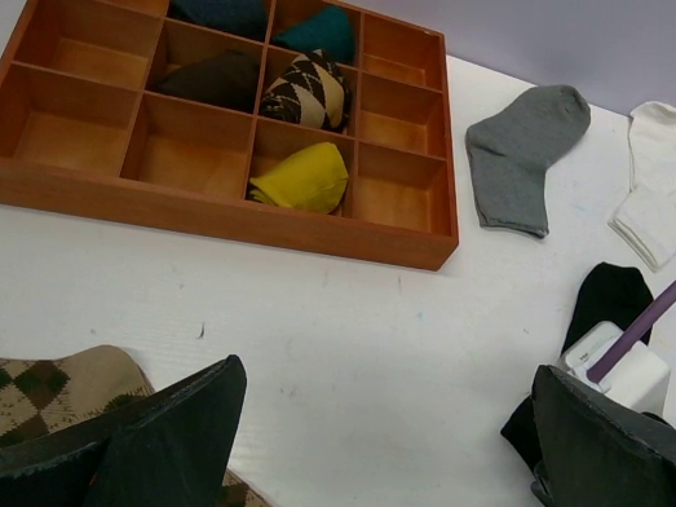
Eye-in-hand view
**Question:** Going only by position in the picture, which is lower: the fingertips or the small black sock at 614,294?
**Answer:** the fingertips

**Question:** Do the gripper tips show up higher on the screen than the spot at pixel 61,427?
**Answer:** yes

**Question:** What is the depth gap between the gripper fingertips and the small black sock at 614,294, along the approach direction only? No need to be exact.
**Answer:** 0.26 m

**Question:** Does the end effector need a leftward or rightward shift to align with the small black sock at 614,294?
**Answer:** right

